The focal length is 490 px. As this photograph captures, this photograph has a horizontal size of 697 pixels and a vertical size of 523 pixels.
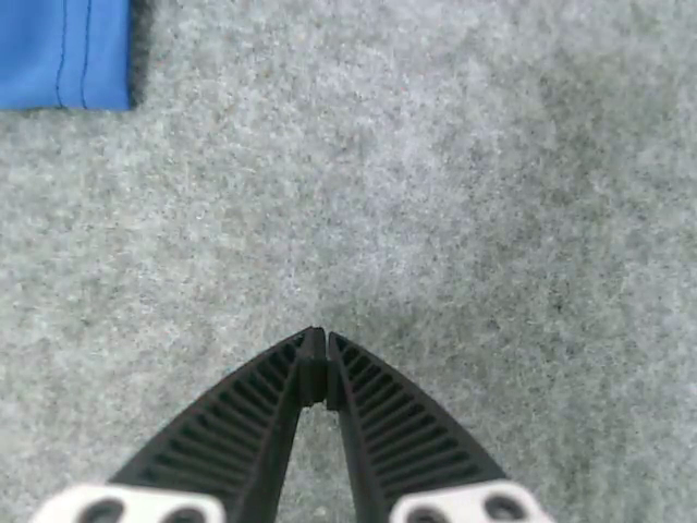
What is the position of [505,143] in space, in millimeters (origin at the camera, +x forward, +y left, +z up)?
(146, -43, 35)

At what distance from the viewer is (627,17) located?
0.152 metres

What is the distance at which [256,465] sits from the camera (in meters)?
0.081

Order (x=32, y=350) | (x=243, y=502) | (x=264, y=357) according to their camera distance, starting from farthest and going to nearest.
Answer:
1. (x=32, y=350)
2. (x=264, y=357)
3. (x=243, y=502)

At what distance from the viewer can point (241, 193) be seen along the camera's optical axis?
13.9 centimetres

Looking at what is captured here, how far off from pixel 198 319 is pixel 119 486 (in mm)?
68

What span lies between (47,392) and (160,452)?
0.072m

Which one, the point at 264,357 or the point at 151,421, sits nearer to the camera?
the point at 264,357

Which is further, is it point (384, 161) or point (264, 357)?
point (384, 161)

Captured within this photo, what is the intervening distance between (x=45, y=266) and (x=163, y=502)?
95 mm

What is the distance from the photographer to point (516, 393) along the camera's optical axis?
0.139m

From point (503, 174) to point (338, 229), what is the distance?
2.03 inches

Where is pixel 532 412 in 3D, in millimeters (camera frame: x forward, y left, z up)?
(139, -49, -42)

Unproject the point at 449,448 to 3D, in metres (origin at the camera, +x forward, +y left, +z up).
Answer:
(0.087, -0.016, -0.033)

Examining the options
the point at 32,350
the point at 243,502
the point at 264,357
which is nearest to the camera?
the point at 243,502

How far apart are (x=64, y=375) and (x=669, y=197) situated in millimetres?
179

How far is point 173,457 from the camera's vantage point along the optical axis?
8.0 cm

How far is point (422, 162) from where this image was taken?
0.471 ft

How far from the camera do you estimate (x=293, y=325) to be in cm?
13.7

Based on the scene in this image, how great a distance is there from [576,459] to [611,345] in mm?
33

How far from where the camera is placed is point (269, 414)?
3.77 inches

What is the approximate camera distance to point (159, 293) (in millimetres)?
136
